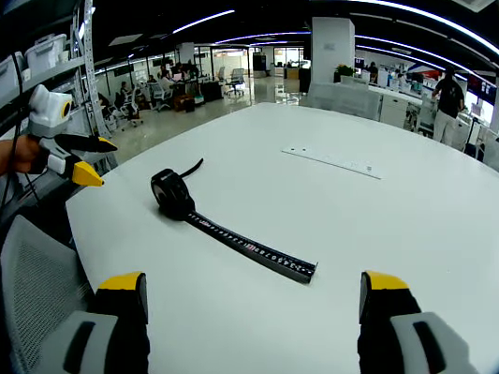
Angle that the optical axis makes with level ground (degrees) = 35
